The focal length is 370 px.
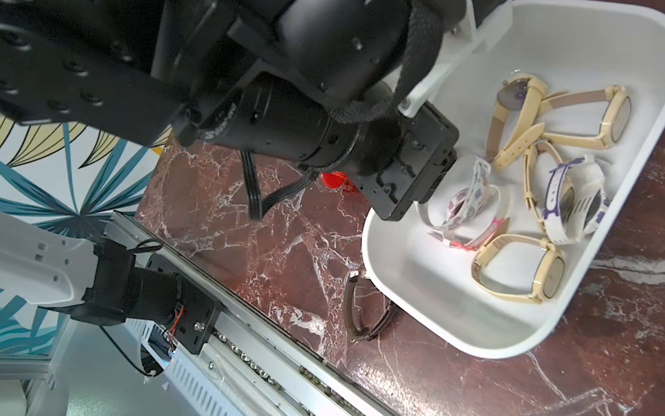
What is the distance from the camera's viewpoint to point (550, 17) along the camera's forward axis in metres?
0.28

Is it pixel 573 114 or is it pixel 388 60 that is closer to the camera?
pixel 388 60

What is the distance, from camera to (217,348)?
0.48 meters

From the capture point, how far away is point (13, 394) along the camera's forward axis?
733mm

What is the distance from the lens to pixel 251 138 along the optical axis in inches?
6.81

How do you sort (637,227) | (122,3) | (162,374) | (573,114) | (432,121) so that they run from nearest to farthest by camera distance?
(122,3), (432,121), (637,227), (573,114), (162,374)

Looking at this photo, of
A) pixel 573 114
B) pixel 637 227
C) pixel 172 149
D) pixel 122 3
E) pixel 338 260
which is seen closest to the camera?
pixel 122 3

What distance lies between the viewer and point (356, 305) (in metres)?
0.37

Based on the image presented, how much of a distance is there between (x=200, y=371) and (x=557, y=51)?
510 millimetres

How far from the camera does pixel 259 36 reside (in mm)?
134

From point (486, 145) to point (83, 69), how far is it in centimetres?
29.1

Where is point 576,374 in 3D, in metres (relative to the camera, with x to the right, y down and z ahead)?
(0.176, 0.112, 0.240)

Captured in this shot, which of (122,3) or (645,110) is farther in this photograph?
(645,110)

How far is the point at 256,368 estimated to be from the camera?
43.6cm

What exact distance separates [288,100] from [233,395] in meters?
0.38

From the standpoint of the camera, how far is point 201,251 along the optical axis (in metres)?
0.57

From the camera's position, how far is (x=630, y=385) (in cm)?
21.8

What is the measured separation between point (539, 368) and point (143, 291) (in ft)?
1.53

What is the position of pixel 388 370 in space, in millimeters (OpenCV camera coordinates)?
(53, 141, 331)

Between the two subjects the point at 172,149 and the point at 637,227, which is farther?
the point at 172,149

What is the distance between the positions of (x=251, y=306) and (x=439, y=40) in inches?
16.17

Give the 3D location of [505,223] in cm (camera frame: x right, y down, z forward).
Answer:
(14.6, 1.2, 29.4)

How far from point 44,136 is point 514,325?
763 millimetres
